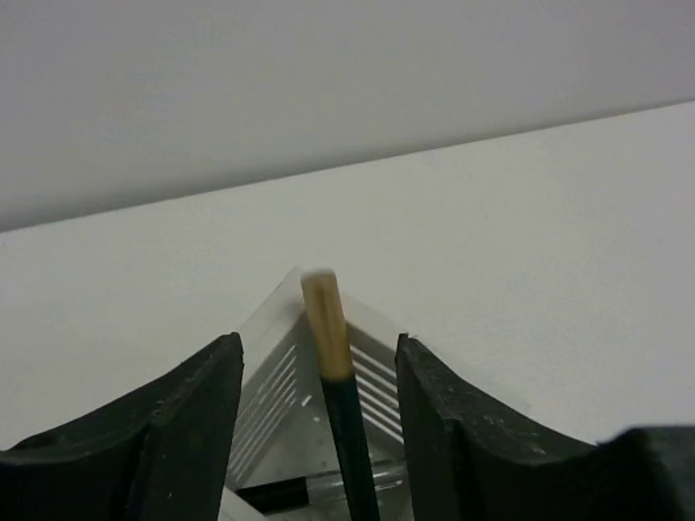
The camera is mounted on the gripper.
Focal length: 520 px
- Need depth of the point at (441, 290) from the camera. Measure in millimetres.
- The point at (441, 290) sits about 367 millimetres away.
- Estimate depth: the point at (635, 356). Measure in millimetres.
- It's 345 millimetres away.
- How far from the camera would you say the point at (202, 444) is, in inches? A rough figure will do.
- Looks like 4 inches.
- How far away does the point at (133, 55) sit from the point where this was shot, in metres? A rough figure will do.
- Depth: 0.32 metres.
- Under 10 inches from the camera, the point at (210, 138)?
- Nope
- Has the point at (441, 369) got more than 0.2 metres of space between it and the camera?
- Nope
